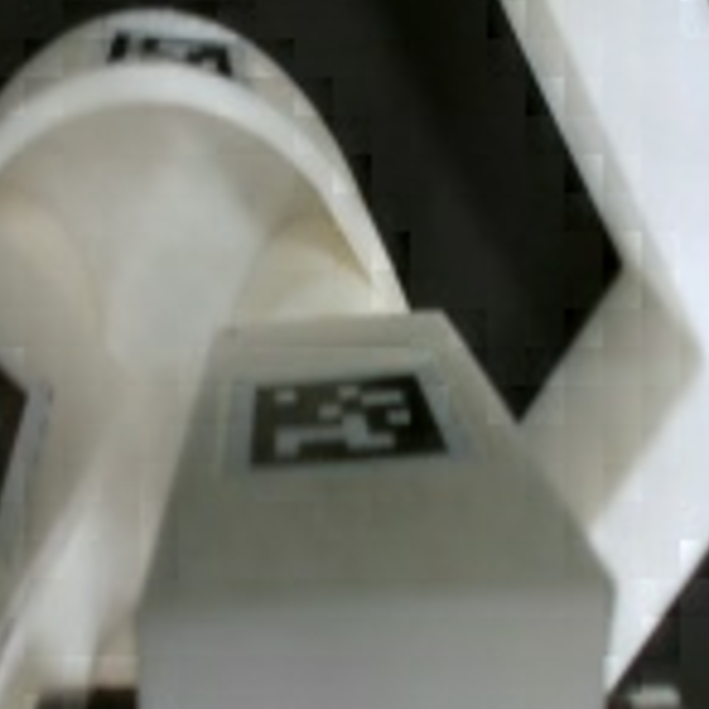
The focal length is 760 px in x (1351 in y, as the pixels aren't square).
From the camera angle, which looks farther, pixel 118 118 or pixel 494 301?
pixel 494 301

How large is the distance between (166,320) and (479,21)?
2.76 inches

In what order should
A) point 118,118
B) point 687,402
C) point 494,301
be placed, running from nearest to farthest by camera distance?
point 118,118 → point 687,402 → point 494,301

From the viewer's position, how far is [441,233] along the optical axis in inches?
6.35

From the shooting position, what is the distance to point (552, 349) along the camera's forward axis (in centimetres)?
17.3

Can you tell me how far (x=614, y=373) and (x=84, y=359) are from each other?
0.105 m

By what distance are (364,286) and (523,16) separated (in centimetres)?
4.0

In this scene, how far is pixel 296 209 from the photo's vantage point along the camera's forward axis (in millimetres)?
134

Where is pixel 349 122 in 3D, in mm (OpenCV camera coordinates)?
(-1, -26, 152)

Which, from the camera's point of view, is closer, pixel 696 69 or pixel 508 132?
pixel 696 69

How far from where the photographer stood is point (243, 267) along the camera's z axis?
0.444ft

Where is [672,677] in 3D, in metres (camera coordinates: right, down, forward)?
(0.080, 0.046, 0.200)

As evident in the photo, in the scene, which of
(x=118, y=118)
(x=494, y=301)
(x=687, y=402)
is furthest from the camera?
(x=494, y=301)

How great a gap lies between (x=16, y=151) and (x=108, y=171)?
15mm

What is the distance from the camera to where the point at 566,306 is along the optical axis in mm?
172

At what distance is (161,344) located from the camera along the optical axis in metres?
0.136

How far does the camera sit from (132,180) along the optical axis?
0.422 feet

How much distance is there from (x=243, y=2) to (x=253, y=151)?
0.071 feet

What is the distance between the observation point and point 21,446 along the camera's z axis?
102 millimetres

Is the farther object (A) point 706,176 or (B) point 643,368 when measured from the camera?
(B) point 643,368

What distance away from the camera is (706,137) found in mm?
134

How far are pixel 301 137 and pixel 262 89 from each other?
0.010 meters

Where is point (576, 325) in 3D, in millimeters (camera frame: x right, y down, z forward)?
(49, -4, 173)
